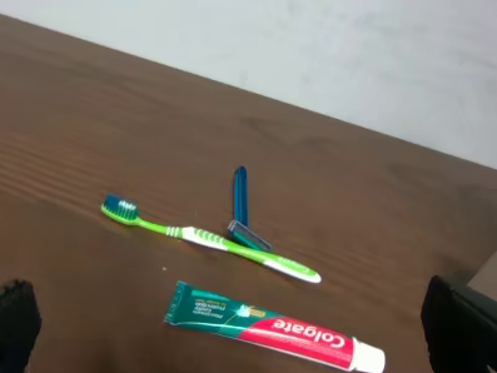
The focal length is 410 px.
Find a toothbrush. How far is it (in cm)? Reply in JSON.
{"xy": [119, 209], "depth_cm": 32.8}
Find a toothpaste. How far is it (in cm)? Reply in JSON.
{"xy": [202, 311], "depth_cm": 26.8}
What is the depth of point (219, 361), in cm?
25.3
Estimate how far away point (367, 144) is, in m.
0.567
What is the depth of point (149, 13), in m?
0.587
